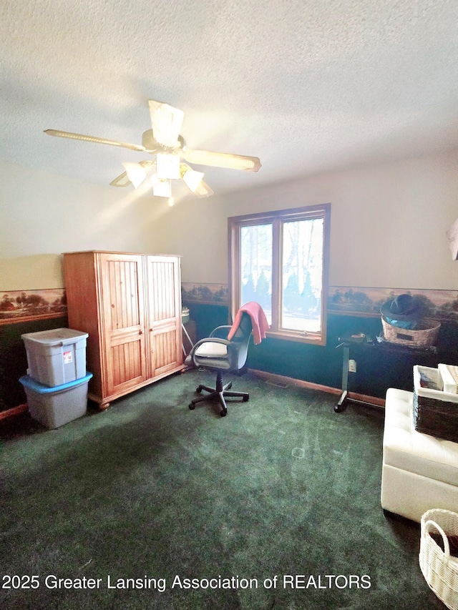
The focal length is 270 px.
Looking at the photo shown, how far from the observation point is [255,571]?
1292mm

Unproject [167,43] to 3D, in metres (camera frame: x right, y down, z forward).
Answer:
(-0.28, -1.18, 1.21)

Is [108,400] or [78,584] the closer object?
[78,584]

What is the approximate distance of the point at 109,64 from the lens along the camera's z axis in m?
1.33

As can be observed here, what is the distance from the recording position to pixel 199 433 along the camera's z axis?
7.80 ft

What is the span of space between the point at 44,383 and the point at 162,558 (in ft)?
6.19

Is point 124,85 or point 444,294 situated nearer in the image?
point 124,85

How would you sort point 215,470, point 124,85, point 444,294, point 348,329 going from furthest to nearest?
1. point 348,329
2. point 444,294
3. point 215,470
4. point 124,85

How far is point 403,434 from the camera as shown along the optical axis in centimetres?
163

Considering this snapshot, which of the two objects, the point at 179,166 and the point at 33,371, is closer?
the point at 179,166

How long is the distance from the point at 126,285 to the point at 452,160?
3314 millimetres

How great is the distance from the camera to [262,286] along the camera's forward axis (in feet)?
12.0

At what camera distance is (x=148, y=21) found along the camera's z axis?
43.4 inches

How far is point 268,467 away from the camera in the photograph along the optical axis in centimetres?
197

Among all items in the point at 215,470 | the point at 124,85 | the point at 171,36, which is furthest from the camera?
the point at 215,470

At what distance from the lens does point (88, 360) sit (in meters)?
2.88

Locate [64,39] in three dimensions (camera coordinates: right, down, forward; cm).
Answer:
(-73, -118, 119)

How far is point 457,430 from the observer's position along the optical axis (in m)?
1.52

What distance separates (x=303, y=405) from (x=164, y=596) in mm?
1964

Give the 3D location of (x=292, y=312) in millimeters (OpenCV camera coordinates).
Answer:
(817, 102, 3457)

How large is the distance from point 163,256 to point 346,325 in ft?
7.56

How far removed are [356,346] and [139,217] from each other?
336 cm

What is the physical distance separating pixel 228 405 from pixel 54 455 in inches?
61.7
